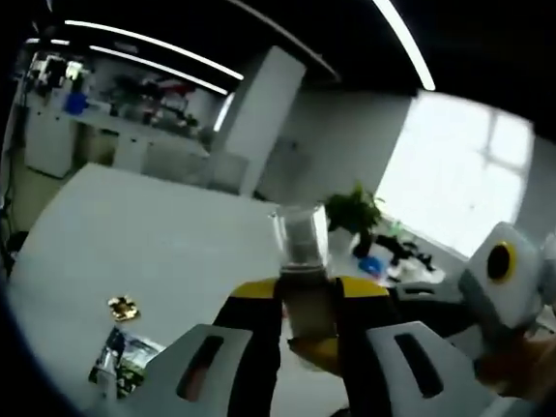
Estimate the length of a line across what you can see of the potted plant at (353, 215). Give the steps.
Actual size ≈ 30.8 cm
Opposite edges: (337, 238), (371, 193)
Size in the image = √((371 − 337)² + (238 − 193)²) = 56 px
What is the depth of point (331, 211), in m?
1.07
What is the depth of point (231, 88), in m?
4.56
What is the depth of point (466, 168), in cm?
171.3
